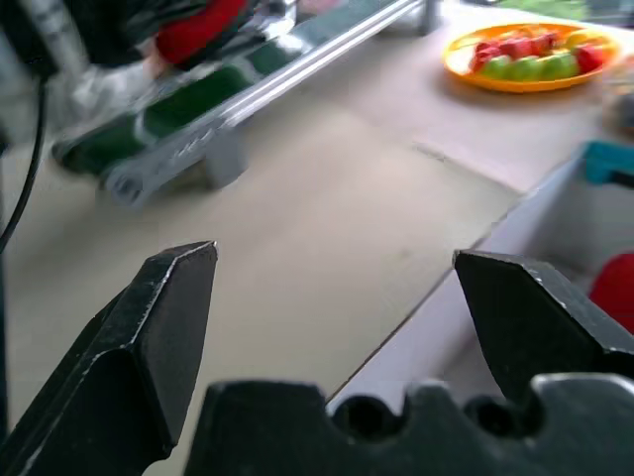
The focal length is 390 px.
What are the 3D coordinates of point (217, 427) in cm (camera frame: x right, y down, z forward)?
(-1.1, 2.2, 4.4)

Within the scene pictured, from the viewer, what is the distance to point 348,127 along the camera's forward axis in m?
0.420

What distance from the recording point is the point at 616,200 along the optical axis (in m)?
0.221

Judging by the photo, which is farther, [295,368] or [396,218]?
[396,218]

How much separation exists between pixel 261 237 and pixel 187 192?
0.112m

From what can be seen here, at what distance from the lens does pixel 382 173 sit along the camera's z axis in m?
0.350

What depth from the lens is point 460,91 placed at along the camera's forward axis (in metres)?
0.458

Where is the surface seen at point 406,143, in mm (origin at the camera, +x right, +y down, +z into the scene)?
(92, -91, 383)

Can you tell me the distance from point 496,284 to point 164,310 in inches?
2.63

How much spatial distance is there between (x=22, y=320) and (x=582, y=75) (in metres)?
0.569

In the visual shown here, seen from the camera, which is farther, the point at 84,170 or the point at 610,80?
the point at 610,80

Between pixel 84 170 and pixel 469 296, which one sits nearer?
pixel 469 296

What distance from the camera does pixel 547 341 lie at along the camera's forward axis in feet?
0.221

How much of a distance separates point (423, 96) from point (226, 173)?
0.820 feet

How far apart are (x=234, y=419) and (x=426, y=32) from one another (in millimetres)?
670

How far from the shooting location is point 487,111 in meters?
0.413

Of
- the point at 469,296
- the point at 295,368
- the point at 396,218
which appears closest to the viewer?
the point at 469,296

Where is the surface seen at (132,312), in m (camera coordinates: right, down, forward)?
(-0.029, 0.012, 0.063)

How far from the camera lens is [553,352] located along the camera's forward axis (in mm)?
66

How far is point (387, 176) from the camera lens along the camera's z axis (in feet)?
1.135

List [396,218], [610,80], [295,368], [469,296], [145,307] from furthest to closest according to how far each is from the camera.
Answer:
[610,80]
[396,218]
[295,368]
[469,296]
[145,307]

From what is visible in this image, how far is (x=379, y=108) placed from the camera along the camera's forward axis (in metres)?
0.444

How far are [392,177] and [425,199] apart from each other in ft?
0.138
